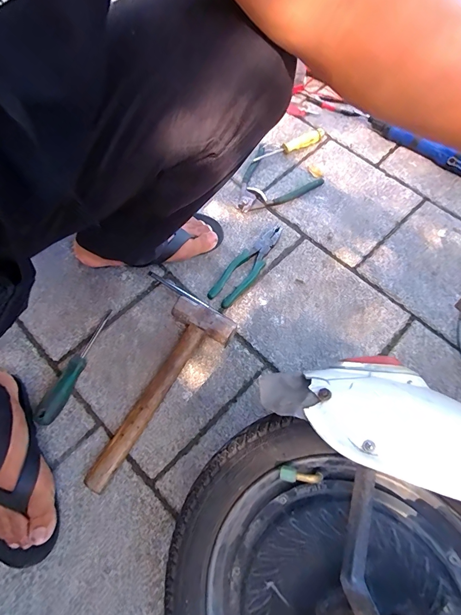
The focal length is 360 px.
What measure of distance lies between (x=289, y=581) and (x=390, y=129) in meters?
0.835

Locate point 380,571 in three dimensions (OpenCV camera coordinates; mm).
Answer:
(130, 229, 309)

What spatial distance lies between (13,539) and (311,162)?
83.4 cm

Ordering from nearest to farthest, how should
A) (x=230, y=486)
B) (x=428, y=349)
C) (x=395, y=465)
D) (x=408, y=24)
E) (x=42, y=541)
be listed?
(x=408, y=24)
(x=395, y=465)
(x=230, y=486)
(x=42, y=541)
(x=428, y=349)

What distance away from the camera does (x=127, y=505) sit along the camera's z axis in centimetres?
50.8

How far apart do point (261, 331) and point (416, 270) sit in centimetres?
31.7

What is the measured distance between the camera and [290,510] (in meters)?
0.348

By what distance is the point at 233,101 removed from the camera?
313 mm

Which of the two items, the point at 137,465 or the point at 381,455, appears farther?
the point at 137,465

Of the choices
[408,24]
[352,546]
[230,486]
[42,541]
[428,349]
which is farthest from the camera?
[428,349]

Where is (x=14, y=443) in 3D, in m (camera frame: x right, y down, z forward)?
(-0.289, 0.181, 0.477)

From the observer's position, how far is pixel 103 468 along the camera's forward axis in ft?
1.662

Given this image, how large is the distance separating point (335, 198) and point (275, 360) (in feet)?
1.232

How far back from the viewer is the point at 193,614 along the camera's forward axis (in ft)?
1.159

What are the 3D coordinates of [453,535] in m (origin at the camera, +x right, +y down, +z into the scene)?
(0.201, 0.204, 0.321)

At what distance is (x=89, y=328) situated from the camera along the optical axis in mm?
617

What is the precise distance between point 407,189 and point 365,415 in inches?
22.82

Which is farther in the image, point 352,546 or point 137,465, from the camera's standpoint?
point 137,465

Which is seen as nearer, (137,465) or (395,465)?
(395,465)

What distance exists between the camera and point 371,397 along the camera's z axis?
0.350 meters

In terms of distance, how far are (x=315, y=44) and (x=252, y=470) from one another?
38.9cm

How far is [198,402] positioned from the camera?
567 mm

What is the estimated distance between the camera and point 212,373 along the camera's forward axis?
1.927 ft
